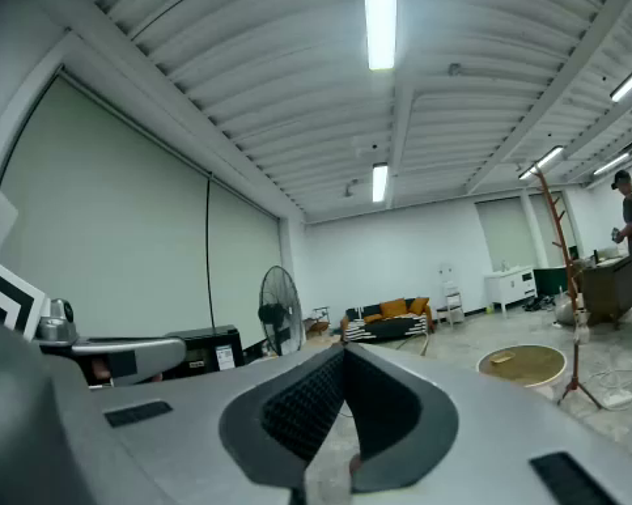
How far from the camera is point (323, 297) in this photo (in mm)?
4380

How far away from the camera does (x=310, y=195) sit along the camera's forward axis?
3.73 m

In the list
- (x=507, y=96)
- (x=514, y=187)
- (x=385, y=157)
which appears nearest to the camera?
(x=507, y=96)

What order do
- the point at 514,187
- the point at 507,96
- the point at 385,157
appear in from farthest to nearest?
the point at 514,187, the point at 385,157, the point at 507,96

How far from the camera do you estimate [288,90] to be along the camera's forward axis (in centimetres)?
154.3

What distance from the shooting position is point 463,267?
11.539ft

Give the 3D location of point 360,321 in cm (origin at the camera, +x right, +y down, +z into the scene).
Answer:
(88.9, 142.3, 389.1)

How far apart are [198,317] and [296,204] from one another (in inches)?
115.92

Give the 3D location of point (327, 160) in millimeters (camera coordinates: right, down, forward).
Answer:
(144, -1316, 2677)

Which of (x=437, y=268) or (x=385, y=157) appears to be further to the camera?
(x=437, y=268)

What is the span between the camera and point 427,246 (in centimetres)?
382.2

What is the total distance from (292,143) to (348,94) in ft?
3.02

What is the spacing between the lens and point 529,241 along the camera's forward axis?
3052 millimetres

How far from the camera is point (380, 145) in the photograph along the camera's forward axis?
238.4cm

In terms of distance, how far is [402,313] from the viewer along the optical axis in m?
3.71

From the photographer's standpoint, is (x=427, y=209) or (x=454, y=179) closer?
(x=454, y=179)

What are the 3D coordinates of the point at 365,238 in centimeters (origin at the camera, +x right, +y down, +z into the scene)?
(109.1, -30.5, 426.6)

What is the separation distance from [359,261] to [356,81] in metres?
3.36

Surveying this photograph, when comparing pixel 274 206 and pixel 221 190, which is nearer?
pixel 221 190

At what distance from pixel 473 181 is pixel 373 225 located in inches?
93.03

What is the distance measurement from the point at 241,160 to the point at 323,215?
244.7 cm

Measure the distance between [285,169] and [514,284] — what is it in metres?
4.81

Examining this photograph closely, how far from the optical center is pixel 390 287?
3969 millimetres
